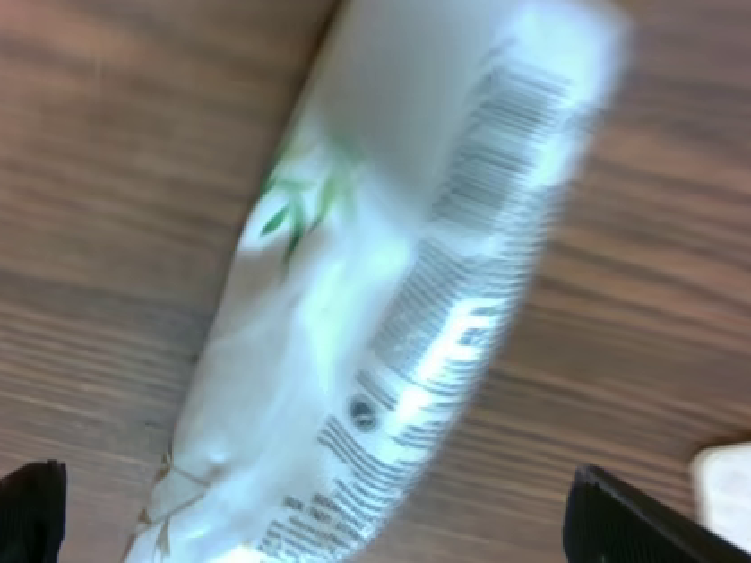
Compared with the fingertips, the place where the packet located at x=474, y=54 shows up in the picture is higher.
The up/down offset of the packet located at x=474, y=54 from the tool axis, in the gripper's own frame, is 6.6 cm up.
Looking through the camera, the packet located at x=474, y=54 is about 9.8 cm away.
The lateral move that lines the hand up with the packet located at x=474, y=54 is 2.7 cm right.
